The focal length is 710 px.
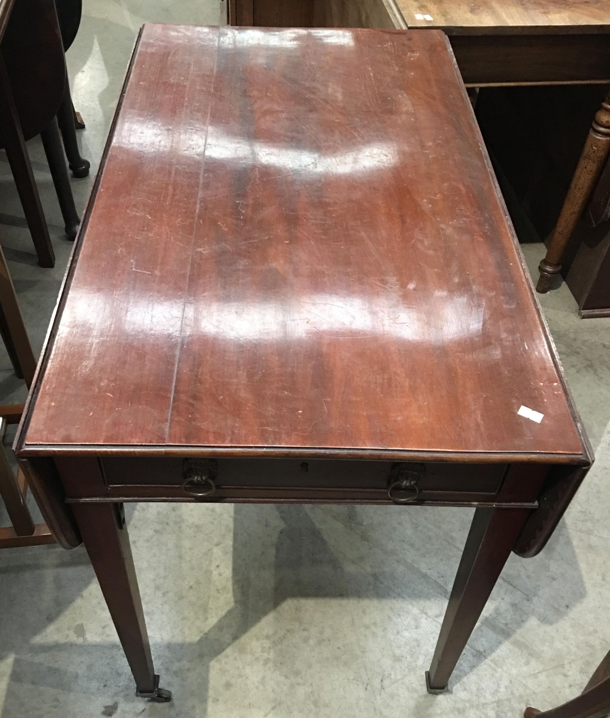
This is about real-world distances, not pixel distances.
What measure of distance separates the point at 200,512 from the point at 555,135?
1.61 metres

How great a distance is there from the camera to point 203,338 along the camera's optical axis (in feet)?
3.17

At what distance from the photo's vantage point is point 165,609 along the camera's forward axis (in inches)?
60.7

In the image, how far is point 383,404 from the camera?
0.91 metres

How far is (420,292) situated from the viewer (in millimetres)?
1047

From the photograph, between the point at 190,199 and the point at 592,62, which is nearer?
the point at 190,199

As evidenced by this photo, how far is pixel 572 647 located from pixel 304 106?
1259mm

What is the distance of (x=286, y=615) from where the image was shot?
1544 mm

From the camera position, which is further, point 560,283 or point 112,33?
point 112,33

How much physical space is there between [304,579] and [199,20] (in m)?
3.02

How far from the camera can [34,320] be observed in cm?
212

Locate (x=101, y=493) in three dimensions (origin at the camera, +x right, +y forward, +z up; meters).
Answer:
(-0.27, 0.96, -0.18)

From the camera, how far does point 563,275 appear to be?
2338 mm

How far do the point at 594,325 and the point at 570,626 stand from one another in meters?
1.00

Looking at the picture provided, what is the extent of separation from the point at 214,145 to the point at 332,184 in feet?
0.76

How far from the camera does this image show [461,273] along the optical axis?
3.53 feet

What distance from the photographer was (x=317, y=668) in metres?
1.47

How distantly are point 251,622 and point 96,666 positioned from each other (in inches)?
12.9

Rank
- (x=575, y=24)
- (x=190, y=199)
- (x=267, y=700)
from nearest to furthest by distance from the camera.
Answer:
(x=190, y=199), (x=267, y=700), (x=575, y=24)

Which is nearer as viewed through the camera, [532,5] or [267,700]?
[267,700]

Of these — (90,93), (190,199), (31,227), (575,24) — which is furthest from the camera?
(90,93)

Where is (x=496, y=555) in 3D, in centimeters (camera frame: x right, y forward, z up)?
(29, 108, -30)

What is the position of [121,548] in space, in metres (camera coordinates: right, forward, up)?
(-0.27, 1.06, -0.28)
